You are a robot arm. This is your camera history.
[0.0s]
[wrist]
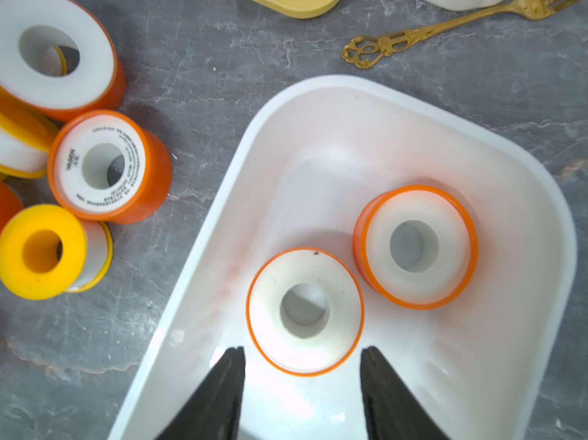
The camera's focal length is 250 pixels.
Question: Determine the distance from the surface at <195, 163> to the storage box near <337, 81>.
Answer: 0.122 metres

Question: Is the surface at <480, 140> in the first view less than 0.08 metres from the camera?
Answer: nope

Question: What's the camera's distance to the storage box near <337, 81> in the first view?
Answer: 0.121 metres

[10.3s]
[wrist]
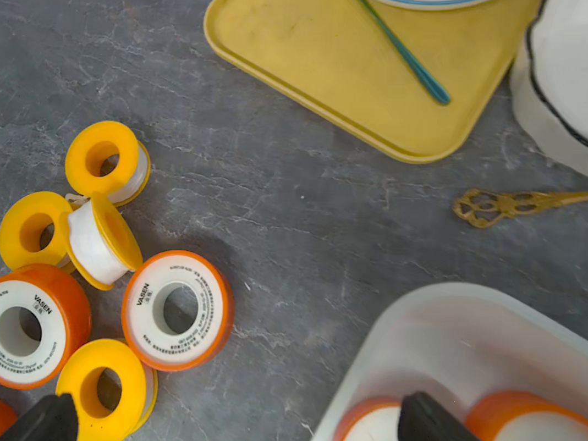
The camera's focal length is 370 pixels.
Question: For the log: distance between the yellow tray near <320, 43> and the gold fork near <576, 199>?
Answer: 0.202 metres

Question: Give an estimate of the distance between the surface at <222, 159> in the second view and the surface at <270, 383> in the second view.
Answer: 0.152 metres

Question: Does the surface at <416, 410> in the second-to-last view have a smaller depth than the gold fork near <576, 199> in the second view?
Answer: yep

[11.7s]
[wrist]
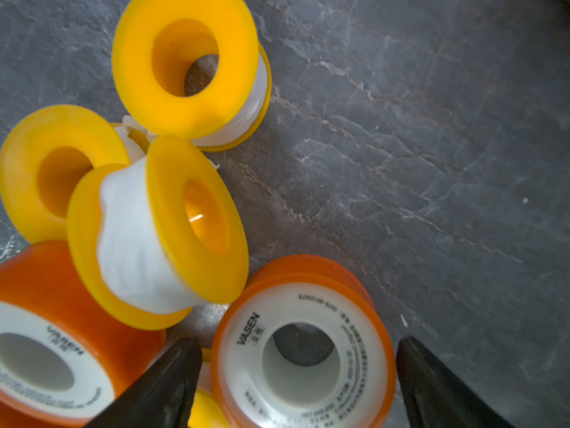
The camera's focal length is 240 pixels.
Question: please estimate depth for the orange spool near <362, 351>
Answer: 0.090 metres

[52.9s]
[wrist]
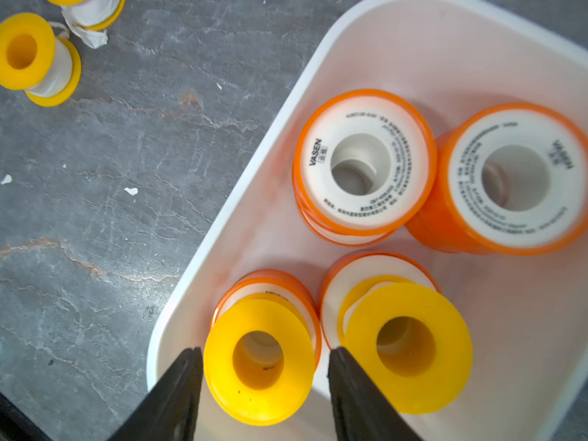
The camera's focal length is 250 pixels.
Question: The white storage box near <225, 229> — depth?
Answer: 0.122 metres

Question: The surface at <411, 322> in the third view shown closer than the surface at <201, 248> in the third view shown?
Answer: nope

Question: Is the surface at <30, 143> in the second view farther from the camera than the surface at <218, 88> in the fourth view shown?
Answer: yep

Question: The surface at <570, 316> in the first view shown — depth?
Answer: 0.164 metres

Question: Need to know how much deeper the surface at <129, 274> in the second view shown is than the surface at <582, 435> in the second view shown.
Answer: 0.045 metres

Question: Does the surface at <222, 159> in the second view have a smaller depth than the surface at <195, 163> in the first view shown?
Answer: nope

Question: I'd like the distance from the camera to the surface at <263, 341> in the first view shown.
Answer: 0.148 metres

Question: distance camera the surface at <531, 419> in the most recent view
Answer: 0.116 metres

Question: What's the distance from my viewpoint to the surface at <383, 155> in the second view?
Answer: 0.282 metres

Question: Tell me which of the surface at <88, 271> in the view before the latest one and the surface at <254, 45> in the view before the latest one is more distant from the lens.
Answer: the surface at <254, 45> in the view before the latest one

